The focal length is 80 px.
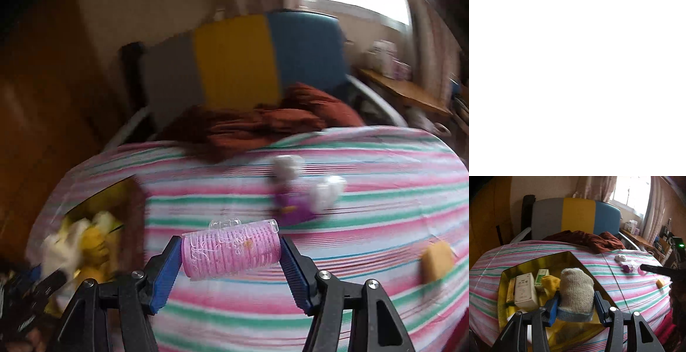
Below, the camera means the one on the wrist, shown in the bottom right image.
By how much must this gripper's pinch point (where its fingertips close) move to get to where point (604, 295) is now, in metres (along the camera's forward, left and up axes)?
(0.067, -0.071, -0.027)

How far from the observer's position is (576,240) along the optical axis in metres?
0.459

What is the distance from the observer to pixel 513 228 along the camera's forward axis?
95.0 cm

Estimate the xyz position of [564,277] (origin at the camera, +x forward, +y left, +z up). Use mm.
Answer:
(116, 18, -10)

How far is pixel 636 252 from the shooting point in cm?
53.9

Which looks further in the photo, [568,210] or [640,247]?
[640,247]

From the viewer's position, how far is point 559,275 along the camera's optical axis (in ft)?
0.953

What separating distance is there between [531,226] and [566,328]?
1051 millimetres

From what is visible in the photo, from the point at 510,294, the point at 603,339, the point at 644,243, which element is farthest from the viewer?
the point at 644,243

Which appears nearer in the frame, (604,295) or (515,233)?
(604,295)

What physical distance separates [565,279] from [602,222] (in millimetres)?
1013

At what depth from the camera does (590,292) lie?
0.107 metres

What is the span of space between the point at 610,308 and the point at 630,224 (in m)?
1.494

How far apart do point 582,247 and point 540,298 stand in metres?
0.350

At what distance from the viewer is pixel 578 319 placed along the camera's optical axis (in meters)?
0.092

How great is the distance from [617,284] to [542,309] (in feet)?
0.934

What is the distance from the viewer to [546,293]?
227 mm

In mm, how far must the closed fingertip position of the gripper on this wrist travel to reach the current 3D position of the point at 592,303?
35

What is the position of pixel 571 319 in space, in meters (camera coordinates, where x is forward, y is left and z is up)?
(0.091, 0.006, -0.061)

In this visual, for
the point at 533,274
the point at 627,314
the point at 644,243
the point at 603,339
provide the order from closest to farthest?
the point at 627,314, the point at 603,339, the point at 533,274, the point at 644,243

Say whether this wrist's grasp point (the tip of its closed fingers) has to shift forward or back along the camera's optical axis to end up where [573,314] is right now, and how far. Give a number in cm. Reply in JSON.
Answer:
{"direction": "back", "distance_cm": 3.9}

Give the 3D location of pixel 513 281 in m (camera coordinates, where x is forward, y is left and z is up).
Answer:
(0.223, 0.215, -0.037)

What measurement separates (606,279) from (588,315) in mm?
227

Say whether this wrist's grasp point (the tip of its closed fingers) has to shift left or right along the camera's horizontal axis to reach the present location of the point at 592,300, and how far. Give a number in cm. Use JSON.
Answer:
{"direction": "right", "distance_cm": 2.1}

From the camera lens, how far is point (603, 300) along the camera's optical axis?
93mm

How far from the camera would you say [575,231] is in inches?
19.00

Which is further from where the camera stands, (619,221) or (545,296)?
(619,221)
